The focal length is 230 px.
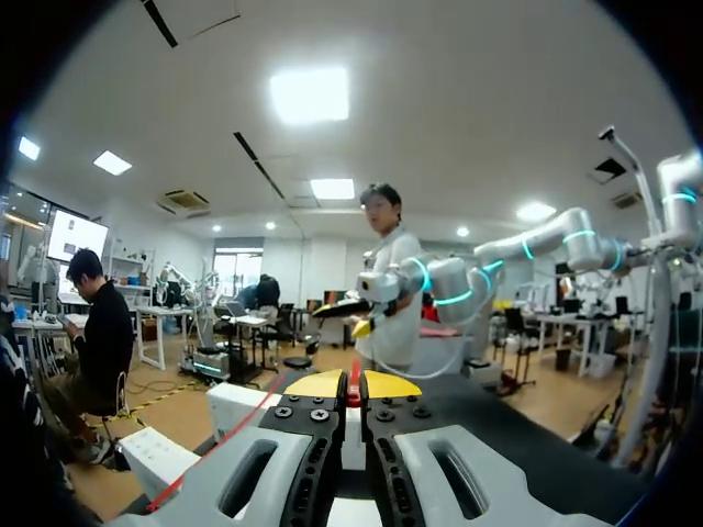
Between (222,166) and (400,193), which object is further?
(400,193)

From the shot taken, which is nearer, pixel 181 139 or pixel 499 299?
pixel 181 139

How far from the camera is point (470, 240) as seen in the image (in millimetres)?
5019

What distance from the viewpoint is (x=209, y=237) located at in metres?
5.162

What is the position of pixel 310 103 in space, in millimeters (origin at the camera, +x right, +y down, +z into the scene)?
(-387, -1402, 1547)

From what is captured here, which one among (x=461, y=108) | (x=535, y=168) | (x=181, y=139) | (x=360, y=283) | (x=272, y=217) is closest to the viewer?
(x=360, y=283)

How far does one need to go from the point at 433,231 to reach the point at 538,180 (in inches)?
100.93

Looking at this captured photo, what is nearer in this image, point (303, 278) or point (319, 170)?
point (319, 170)

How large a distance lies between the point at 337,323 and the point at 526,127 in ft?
15.142

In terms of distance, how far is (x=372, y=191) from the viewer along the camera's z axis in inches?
40.57

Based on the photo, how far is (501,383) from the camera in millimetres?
2203

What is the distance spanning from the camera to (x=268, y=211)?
3.928m

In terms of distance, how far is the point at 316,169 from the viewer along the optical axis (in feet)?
8.964

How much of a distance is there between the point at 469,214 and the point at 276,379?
14.141 ft

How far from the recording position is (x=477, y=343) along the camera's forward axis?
87.39 inches

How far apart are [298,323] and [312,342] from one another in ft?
8.762

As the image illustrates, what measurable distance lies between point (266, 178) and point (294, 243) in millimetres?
2408

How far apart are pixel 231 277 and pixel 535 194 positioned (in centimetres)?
659.1

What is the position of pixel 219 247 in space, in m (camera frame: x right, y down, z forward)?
(-3.539, -0.618, 5.231)

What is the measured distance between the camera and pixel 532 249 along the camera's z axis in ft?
2.056

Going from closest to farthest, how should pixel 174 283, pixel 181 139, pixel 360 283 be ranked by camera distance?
1. pixel 360 283
2. pixel 181 139
3. pixel 174 283

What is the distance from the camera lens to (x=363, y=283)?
1.824ft

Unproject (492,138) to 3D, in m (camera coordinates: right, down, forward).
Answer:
(1.423, -1.392, 1.840)
